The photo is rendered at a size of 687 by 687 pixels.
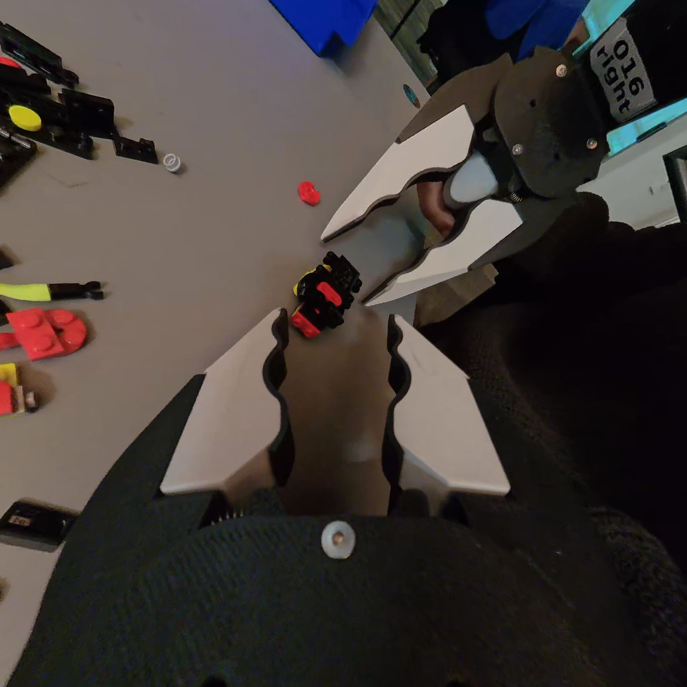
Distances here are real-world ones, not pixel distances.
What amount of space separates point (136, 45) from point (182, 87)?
24 millimetres

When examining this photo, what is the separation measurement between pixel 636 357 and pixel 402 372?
0.581ft

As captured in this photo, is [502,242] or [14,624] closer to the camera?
[14,624]

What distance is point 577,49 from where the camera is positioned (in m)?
3.756

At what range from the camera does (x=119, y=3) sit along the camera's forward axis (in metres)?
0.152

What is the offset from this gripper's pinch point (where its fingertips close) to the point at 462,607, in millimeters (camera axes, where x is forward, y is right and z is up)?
(-110, 18, -54)

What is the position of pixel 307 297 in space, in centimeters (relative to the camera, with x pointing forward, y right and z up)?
(15.0, -1.9, 2.4)

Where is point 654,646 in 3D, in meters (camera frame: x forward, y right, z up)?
(0.112, 0.122, -0.118)

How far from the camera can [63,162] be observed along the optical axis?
115 mm

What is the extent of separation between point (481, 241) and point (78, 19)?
22.7cm

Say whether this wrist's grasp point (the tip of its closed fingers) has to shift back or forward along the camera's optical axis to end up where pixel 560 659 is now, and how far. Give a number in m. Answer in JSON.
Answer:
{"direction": "back", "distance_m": 0.114}

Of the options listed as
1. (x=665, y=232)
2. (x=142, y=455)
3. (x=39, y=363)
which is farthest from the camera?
(x=665, y=232)

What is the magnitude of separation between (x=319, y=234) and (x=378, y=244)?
0.061 meters

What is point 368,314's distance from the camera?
20.4 cm

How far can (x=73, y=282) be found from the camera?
0.346 ft

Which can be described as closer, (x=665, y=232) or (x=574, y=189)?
(x=574, y=189)

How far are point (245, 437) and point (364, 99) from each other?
0.361 m

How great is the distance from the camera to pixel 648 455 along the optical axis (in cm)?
14.1

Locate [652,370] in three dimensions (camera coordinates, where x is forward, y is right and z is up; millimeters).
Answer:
(164, 176, -16)

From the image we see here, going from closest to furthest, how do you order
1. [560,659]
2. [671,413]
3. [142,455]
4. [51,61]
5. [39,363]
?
[560,659]
[142,455]
[39,363]
[51,61]
[671,413]

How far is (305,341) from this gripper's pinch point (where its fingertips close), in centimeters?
2.7

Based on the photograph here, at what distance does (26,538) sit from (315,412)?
0.105 metres

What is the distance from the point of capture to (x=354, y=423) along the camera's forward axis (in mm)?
167

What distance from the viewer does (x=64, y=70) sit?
0.119m

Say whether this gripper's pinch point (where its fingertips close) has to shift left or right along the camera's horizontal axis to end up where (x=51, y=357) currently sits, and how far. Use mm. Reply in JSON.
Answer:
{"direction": "left", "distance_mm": 96}

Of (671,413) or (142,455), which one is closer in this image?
(142,455)

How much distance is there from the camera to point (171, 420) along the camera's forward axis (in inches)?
3.03
